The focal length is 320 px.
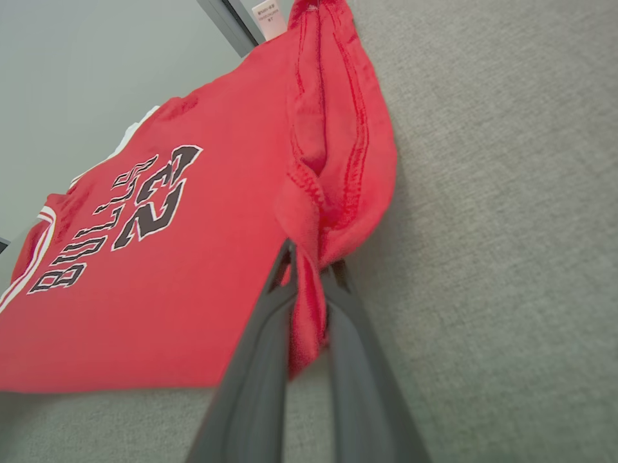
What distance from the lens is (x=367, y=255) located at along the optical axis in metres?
0.135

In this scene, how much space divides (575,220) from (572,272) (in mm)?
19

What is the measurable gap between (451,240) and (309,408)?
0.084 m

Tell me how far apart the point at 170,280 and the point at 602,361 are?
7.24 inches

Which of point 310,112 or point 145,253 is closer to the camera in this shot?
point 310,112

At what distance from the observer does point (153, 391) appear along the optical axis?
16.3 centimetres

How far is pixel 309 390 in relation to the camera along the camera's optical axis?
0.400 ft

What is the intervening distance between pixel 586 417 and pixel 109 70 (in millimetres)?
820

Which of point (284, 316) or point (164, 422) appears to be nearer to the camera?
point (284, 316)

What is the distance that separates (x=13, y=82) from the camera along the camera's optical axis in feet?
2.037

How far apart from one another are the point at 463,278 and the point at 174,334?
13.4 cm

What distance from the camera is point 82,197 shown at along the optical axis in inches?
14.01

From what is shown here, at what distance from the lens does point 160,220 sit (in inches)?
8.56

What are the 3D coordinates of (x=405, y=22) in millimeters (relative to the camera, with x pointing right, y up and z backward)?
(64, 139, -204)

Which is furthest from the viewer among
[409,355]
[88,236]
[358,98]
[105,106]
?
[105,106]

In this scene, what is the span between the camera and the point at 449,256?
0.388ft

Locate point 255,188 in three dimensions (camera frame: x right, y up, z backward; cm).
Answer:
(-3.0, 2.4, -17.7)

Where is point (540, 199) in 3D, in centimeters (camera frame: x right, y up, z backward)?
(8.3, 1.1, -11.1)

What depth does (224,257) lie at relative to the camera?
163 mm

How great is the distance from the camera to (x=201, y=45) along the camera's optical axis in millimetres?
612

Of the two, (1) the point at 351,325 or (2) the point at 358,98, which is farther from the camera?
(2) the point at 358,98

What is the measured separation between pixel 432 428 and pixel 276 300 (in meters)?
0.068

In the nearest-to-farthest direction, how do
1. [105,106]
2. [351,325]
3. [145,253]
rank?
[351,325] < [145,253] < [105,106]
